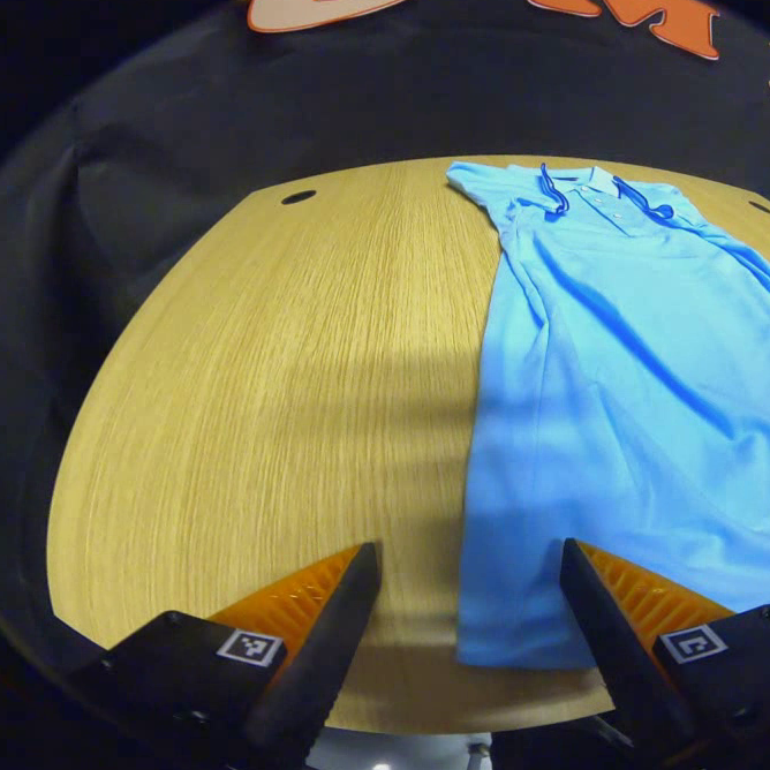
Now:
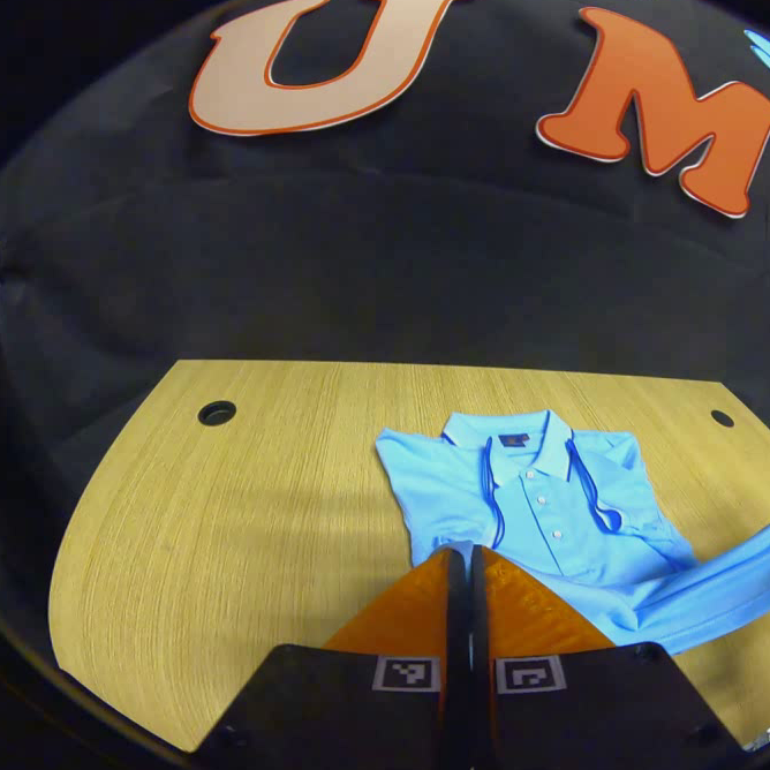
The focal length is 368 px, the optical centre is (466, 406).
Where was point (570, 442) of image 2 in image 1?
[615, 180]
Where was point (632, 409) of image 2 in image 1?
[668, 189]
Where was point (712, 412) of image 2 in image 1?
[749, 202]
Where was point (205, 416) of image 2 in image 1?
[285, 214]
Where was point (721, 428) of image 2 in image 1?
[761, 212]
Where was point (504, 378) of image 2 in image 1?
[549, 167]
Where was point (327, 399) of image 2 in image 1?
[396, 185]
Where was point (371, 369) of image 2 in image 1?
[430, 169]
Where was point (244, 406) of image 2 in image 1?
[321, 201]
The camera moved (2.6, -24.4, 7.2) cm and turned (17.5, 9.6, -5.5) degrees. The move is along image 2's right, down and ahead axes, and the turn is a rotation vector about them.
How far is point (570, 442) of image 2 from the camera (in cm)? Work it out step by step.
Same point in image 1: (615, 180)
Lens distortion: too large to triangulate
Depth: about 46.5 cm
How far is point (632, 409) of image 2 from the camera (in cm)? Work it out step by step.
Same point in image 1: (668, 189)
Lens distortion: too large to triangulate
Depth: about 57.1 cm
